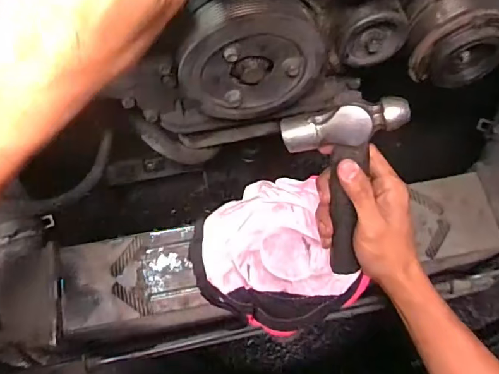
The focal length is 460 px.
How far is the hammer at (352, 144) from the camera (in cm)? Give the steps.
Edges: (345, 103), (345, 274)
Real size parallel to the image plane ~ 15.9 cm
Size in pixels = 274 - 103 = 171 px
Distance from the camera = focal length * real size / size in pixels = 460 * 15.9 / 171 = 42.8 cm
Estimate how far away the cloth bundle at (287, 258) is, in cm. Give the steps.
Edges: (192, 268), (319, 201)
Real size parallel to the image plane ~ 15.4 cm
Size in pixels = sqrt((319 - 192)**2 + (268 - 201)**2) = 144 px
Distance from the camera = focal length * real size / size in pixels = 460 * 15.4 / 144 = 49.2 cm
